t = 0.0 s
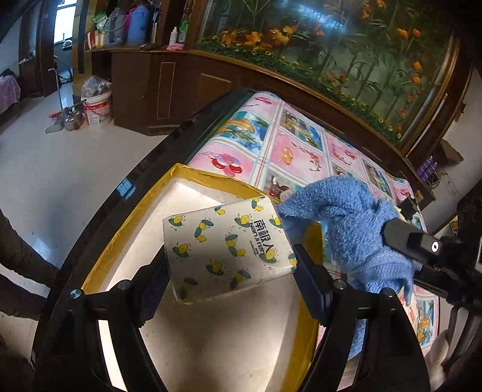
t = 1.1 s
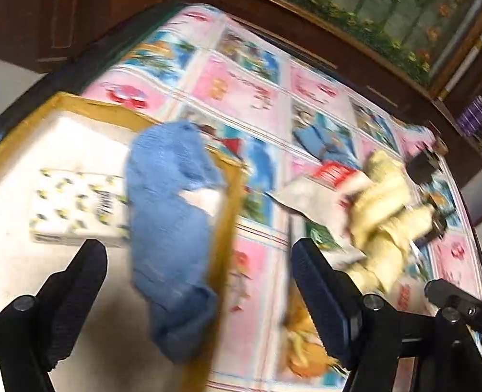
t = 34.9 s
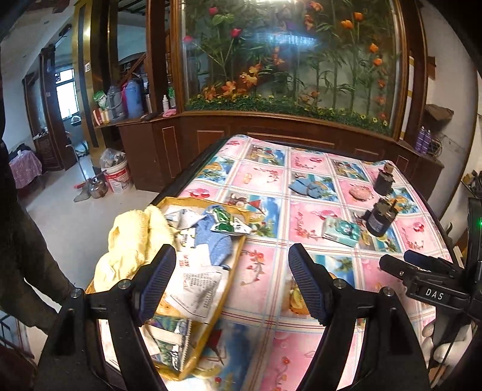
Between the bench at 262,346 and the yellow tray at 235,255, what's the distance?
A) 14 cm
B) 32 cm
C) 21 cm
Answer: A) 14 cm
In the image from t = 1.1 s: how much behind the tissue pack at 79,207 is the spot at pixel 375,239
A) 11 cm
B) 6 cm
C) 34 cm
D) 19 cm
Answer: A) 11 cm
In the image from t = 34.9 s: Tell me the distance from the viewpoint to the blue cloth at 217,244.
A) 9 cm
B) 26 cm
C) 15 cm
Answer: B) 26 cm
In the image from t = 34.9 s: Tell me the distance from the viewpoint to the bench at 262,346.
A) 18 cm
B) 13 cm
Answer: A) 18 cm
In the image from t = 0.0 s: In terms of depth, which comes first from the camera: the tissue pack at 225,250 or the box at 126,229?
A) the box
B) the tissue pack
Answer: B) the tissue pack
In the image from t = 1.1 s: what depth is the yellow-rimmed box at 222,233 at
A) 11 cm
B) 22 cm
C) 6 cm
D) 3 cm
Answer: B) 22 cm
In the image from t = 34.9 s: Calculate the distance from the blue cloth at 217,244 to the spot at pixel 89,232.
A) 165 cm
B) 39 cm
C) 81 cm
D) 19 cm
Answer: A) 165 cm
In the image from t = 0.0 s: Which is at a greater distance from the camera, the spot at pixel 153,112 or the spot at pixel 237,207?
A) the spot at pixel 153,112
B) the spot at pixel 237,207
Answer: A) the spot at pixel 153,112
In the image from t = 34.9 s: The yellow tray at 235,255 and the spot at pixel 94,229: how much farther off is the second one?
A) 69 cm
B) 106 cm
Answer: B) 106 cm
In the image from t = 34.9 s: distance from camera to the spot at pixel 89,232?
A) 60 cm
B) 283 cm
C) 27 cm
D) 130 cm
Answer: D) 130 cm
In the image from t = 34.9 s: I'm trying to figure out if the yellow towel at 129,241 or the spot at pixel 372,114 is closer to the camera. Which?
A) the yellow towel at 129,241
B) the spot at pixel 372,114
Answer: A) the yellow towel at 129,241
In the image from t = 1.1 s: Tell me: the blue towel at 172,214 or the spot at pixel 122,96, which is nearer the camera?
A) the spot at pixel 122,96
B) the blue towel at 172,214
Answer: B) the blue towel at 172,214
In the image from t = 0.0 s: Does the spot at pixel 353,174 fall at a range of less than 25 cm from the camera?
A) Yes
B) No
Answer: B) No
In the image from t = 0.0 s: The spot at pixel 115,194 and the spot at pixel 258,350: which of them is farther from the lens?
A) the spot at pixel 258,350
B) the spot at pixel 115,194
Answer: B) the spot at pixel 115,194
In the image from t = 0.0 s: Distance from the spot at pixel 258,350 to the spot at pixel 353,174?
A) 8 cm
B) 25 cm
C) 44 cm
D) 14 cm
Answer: C) 44 cm
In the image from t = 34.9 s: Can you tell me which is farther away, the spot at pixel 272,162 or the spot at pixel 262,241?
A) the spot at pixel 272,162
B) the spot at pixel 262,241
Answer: A) the spot at pixel 272,162
